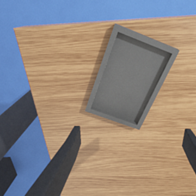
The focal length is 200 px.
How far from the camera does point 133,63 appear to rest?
0.224 metres

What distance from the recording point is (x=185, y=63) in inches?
8.56

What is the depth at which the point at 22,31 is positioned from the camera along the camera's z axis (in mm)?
233

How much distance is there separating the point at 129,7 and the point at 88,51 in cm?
82.7

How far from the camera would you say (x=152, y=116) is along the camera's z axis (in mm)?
253

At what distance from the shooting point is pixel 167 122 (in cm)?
25.4

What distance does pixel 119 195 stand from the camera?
325 millimetres

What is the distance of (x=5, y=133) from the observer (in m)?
0.588

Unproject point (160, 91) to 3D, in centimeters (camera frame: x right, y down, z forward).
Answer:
(7.7, -0.8, 23.7)

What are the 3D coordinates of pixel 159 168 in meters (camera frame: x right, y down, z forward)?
(0.093, 0.106, 0.289)

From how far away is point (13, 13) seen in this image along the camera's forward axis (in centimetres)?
104.9

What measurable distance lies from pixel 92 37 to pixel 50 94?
0.092 metres

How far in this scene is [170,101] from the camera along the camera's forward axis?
0.240 m

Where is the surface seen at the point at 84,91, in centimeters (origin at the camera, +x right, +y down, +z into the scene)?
(-1.6, -0.8, 25.3)

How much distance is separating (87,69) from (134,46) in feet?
0.201
